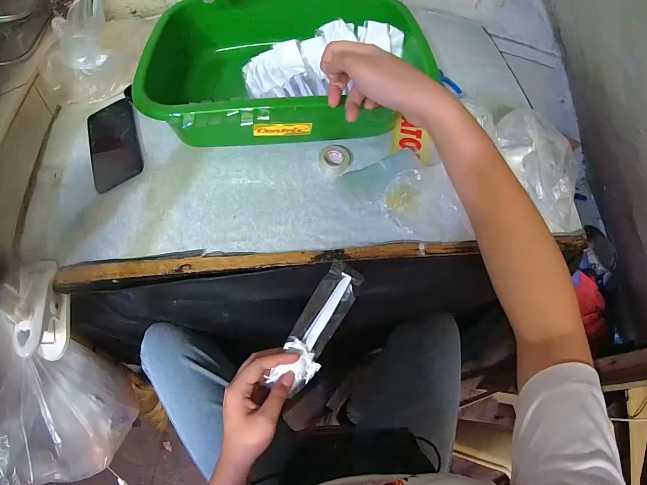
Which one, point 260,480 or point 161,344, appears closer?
point 260,480

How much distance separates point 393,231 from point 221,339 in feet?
1.168

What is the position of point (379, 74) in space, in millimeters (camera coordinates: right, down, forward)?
(43, -138, 260)

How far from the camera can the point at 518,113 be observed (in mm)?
448

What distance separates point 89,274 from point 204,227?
173 millimetres

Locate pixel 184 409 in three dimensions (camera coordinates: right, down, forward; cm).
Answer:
(-21.7, 24.8, 46.2)

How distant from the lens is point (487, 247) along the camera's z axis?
29.0cm

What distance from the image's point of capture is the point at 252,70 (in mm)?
480

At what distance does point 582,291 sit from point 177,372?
3.964 ft

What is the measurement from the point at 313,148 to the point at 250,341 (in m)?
0.330

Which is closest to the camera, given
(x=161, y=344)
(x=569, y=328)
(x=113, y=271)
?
(x=569, y=328)

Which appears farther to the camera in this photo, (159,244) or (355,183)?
(355,183)

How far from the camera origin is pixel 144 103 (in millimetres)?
354

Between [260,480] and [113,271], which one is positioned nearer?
[113,271]

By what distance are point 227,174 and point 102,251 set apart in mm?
200

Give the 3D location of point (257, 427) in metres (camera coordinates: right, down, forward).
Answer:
(-0.070, 0.186, 0.317)

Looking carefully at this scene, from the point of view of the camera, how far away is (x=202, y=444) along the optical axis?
0.454 metres

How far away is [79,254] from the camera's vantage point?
0.398 meters

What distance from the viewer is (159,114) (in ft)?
1.142

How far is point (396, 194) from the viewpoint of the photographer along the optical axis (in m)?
0.433

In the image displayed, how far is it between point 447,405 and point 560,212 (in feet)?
1.265

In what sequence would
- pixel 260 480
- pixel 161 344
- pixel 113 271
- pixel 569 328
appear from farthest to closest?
pixel 161 344 → pixel 260 480 → pixel 113 271 → pixel 569 328

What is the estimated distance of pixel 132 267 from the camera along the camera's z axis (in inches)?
15.81
